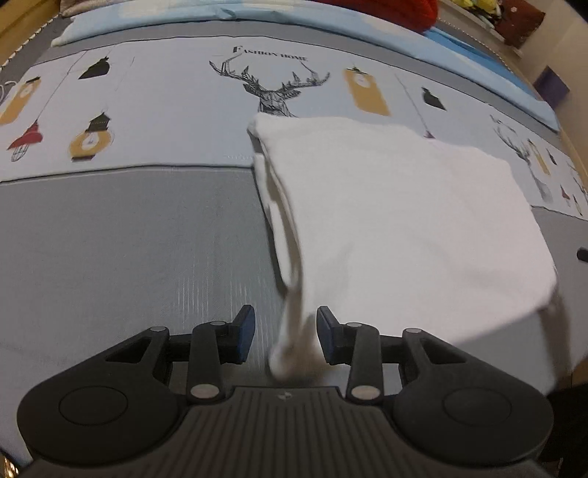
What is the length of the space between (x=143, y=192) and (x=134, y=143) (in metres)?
0.073

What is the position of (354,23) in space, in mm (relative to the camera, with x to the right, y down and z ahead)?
(162, -536, 485)

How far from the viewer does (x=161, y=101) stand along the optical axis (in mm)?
294

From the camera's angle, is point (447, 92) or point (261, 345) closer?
point (261, 345)

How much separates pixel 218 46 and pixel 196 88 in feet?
0.444

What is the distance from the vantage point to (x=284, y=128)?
0.291 meters

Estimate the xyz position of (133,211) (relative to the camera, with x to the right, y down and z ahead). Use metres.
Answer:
(-0.149, -0.034, 0.235)

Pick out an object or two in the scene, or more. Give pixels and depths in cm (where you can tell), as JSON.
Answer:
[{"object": "white folded garment", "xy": [404, 205]}, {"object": "printed bedspread", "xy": [178, 116], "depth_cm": 28.8}, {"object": "light blue strip", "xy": [330, 22], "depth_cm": 46.1}]

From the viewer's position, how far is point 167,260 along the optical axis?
0.226 meters

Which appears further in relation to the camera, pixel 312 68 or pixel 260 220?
pixel 312 68

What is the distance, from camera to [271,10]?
1.380ft

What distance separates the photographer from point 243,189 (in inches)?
10.54

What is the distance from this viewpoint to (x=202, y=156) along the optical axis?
0.273 m

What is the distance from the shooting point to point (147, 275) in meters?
0.217

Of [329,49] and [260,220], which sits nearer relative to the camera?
[260,220]

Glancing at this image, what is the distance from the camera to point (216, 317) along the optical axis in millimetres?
217

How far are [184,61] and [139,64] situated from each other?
0.077m

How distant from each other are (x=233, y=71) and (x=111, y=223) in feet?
0.903
